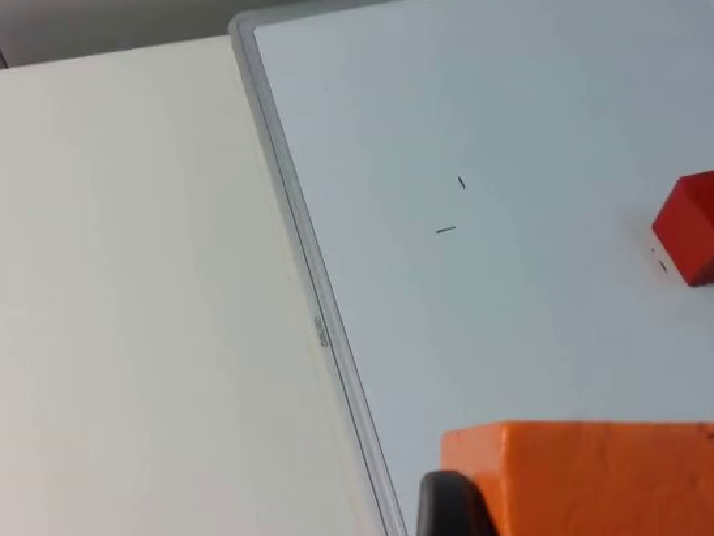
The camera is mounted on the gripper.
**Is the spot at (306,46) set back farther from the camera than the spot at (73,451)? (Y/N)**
Y.

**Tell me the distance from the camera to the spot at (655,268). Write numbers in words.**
Fifty-one centimetres.

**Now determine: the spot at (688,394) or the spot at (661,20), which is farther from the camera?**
The spot at (661,20).

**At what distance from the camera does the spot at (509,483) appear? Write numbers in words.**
Ten centimetres.

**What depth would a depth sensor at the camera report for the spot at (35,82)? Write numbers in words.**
Sixty centimetres.

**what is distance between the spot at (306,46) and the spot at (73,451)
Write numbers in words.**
Thirty-five centimetres.

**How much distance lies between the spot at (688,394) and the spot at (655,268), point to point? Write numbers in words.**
Nine centimetres.

